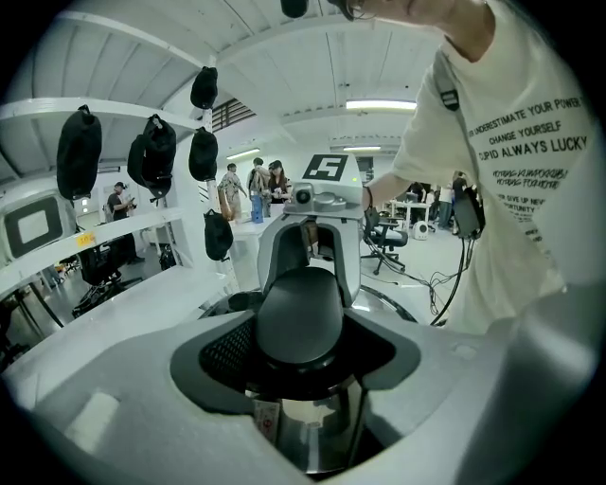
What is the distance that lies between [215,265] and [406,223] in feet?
12.334

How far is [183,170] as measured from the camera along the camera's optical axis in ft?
2.667

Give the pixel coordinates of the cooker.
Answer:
[313,430]

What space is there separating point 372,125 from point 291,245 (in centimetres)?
467.8

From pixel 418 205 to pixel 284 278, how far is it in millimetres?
3962

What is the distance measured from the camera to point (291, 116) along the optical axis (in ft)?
8.411

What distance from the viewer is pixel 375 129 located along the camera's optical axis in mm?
3215

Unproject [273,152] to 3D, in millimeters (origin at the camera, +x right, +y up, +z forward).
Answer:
(-789, 2763, 4013)

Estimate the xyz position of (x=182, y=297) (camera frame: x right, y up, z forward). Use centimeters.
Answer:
(-58.7, -29.0, 57.9)

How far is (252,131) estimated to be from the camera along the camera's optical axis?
125.15 inches

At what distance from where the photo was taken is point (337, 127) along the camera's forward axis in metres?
3.269

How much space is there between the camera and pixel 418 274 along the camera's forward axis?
5.020 ft

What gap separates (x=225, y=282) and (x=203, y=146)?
720mm

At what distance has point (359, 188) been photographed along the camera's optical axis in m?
0.155

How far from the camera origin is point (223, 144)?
11.789 feet

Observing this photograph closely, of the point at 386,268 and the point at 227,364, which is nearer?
the point at 227,364

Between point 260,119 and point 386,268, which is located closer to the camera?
point 386,268

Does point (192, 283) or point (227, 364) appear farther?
point (192, 283)
